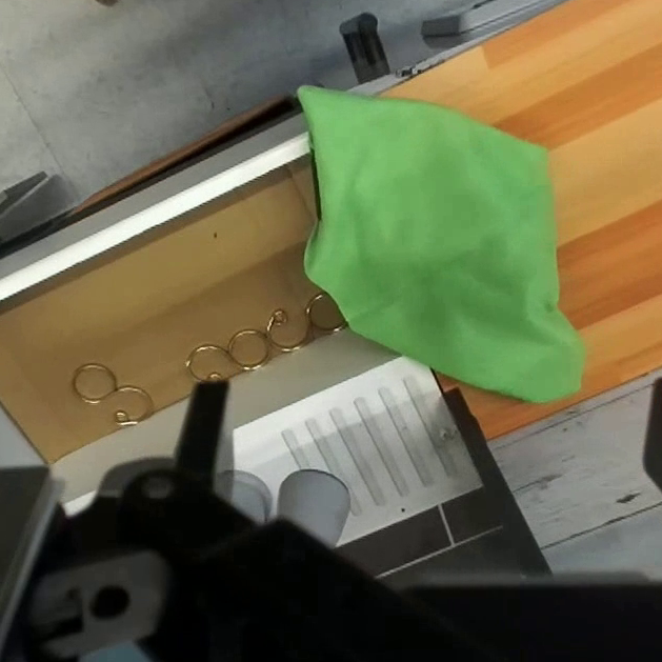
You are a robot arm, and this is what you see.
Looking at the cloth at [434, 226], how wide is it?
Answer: 17cm.
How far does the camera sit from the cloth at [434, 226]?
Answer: 49cm.
